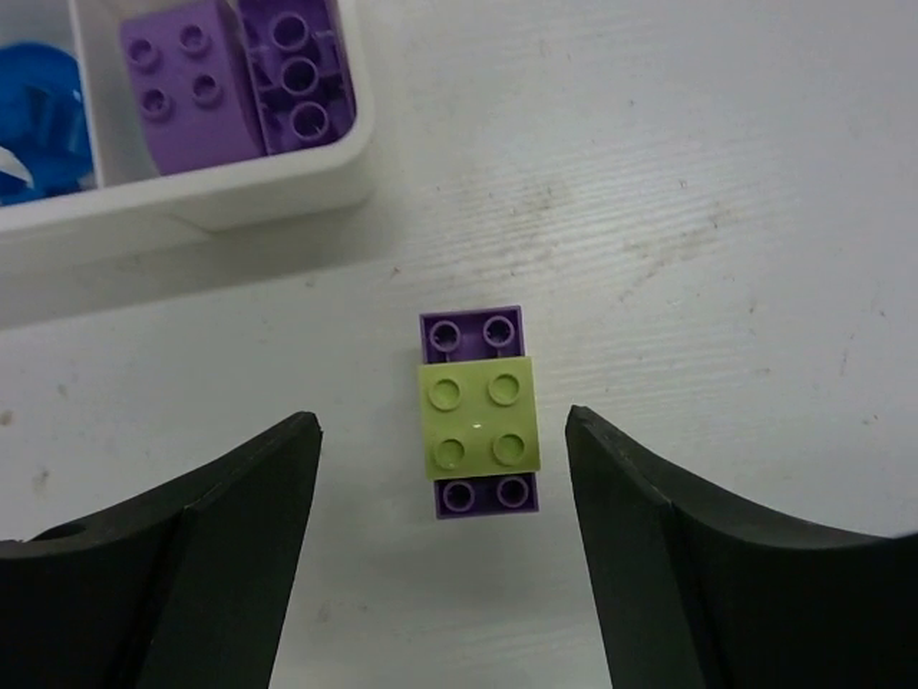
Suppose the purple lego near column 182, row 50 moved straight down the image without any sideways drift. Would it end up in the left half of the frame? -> yes
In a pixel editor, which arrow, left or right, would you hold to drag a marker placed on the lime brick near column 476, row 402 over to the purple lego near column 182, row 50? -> left
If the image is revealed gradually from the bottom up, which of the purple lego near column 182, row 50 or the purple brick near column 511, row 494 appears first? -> the purple brick
